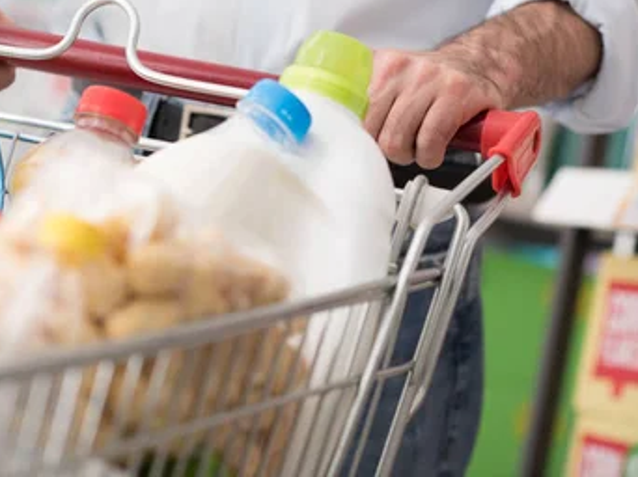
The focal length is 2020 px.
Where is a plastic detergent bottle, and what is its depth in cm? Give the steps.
Pixel: (344, 159)
Edges: (325, 32), (362, 282)
Span in pixels = sqrt((362 - 325)**2 + (282 - 32)**2) = 253 px
Physical span ~ 14.7 cm
Depth = focal length * physical span / span in pixels = 2020 * 14.7 / 253 = 117.4 cm
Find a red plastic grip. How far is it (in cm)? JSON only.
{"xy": [116, 71], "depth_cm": 142.7}
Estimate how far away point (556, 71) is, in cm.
162.7
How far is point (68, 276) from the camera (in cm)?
95.9
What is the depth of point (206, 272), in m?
0.988
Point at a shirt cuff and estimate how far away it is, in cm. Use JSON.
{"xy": [612, 30], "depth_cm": 165.7}
